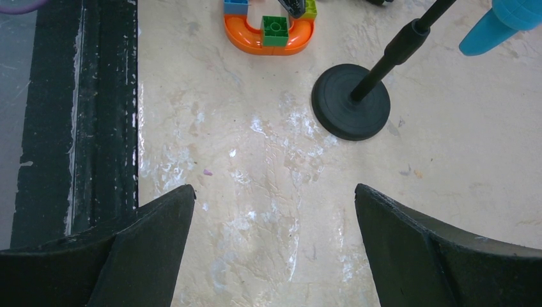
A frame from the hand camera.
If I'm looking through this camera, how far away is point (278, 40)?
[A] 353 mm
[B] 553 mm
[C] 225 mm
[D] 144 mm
[A] 353 mm
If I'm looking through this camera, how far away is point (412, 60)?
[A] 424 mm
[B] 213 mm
[A] 424 mm
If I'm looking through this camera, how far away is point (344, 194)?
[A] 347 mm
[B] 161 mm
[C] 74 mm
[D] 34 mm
[A] 347 mm
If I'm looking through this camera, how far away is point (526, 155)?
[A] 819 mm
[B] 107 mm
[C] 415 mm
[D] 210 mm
[C] 415 mm
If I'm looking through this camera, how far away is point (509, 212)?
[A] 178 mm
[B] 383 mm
[B] 383 mm
